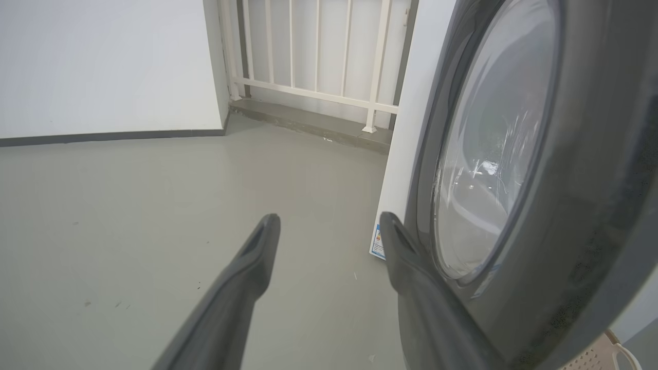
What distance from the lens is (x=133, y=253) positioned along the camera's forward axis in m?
0.68

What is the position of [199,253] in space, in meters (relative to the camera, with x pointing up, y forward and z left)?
(-0.213, 0.709, 0.365)

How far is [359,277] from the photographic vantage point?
68.9cm

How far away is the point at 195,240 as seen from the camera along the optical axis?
752 mm

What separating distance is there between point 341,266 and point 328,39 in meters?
1.19

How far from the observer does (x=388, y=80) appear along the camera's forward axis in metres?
1.35

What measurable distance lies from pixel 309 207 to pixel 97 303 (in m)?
0.63

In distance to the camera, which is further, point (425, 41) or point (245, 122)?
point (245, 122)

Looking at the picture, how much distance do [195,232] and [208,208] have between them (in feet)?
0.39

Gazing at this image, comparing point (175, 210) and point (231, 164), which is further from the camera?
point (231, 164)

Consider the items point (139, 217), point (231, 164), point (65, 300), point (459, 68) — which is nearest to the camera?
point (459, 68)

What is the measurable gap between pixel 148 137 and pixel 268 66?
79.7 cm

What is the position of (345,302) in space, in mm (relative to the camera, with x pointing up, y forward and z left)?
(-308, 621, -42)

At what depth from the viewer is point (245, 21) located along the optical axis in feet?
4.88

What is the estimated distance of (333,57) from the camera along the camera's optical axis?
138.7 centimetres

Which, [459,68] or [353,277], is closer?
[459,68]

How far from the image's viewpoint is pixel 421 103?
1.611 feet

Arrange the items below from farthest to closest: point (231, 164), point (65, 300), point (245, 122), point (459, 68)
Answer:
1. point (245, 122)
2. point (231, 164)
3. point (65, 300)
4. point (459, 68)

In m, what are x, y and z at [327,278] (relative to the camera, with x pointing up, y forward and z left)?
(-0.270, 0.680, 0.001)

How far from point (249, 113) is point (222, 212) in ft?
3.16

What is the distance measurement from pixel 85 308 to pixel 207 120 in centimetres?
104.0

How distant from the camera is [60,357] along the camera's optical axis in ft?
1.50

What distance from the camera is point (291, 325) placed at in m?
0.56
